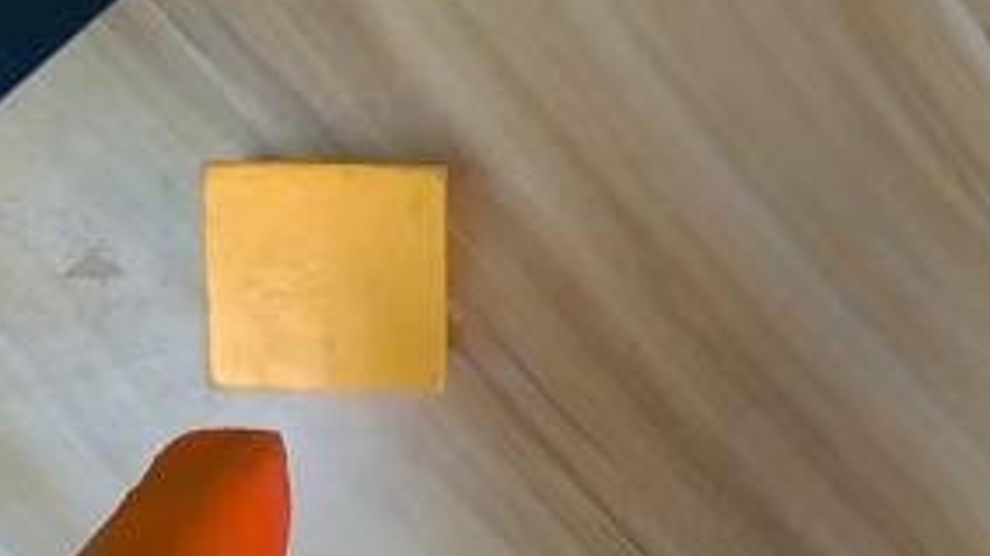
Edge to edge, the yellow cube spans 0.042 meters.
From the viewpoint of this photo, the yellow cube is 0.240 meters away.
